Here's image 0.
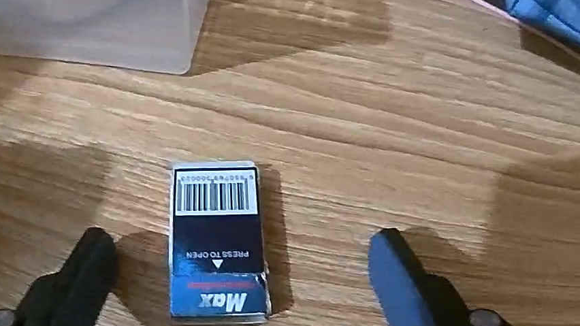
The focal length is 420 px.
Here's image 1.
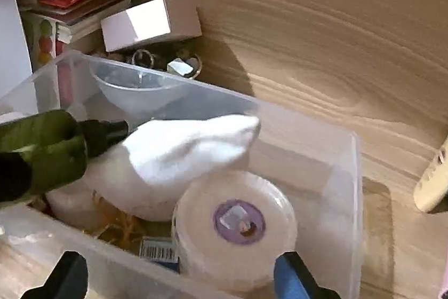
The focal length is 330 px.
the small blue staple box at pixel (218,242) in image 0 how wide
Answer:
27 mm
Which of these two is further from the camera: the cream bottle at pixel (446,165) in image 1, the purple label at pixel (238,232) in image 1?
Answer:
The cream bottle
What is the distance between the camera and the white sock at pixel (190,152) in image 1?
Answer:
175 mm
